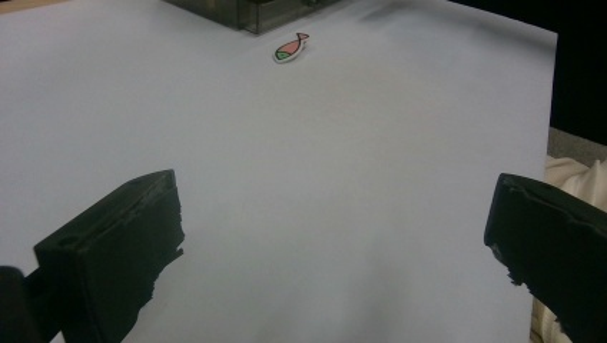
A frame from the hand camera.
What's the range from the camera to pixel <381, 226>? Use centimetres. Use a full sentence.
The estimated depth of pixel <381, 226> from the camera is 18.0 centimetres.
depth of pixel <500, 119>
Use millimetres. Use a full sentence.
Pixel <500, 119> appears at a camera distance of 279 millimetres.
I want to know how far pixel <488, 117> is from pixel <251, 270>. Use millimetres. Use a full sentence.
The estimated distance from pixel <251, 270> to pixel <488, 117> is 250 millimetres.
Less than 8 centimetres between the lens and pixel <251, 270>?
no
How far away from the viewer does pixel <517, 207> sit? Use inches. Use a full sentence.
In this image, the depth of pixel <517, 207> is roughly 3.0 inches.
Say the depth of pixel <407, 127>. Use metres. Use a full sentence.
Measured from the camera, pixel <407, 127> is 0.253 metres away.
